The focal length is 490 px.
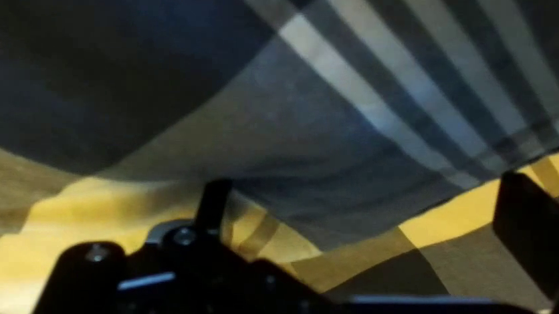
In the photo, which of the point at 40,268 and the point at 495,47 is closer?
the point at 495,47

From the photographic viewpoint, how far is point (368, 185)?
13.2 centimetres

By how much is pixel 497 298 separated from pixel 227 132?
228mm

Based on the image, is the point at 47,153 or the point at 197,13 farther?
the point at 47,153

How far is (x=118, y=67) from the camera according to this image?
0.306 feet

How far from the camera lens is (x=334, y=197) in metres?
0.138

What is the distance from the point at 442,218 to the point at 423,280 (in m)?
0.044

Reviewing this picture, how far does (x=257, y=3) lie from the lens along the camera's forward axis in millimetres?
87

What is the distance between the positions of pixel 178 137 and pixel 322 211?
55mm

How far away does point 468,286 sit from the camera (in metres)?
0.278

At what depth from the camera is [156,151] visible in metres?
0.112

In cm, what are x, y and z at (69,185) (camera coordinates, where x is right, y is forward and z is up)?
(-5.1, 11.9, -0.7)

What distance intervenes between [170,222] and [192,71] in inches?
2.00

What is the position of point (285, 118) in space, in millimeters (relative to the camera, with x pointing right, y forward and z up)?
(1, 105, 8)

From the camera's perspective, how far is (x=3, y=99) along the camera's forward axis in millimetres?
96

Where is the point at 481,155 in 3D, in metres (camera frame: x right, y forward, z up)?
(0.054, 0.133, 0.000)

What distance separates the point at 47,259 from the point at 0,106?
0.186ft

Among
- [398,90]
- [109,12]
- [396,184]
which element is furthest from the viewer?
[396,184]

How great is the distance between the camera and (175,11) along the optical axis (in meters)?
0.086

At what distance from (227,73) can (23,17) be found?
1.48 inches

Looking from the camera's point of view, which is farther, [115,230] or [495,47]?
[115,230]

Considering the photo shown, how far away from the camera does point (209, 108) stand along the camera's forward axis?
0.102 metres

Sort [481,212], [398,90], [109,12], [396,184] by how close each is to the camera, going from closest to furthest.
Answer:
1. [109,12]
2. [398,90]
3. [396,184]
4. [481,212]
